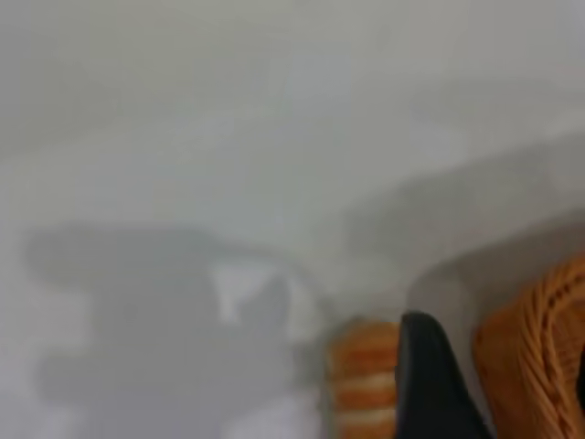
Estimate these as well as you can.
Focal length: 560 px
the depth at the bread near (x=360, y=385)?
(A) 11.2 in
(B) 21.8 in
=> A
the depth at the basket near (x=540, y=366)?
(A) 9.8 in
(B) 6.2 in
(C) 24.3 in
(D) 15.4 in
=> A
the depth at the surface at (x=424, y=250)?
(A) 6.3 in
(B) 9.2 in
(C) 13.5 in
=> C
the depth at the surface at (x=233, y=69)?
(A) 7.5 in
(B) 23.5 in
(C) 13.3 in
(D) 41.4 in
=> C
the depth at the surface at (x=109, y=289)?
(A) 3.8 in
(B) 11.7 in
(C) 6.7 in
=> B
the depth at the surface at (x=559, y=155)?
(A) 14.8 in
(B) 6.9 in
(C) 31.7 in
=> A
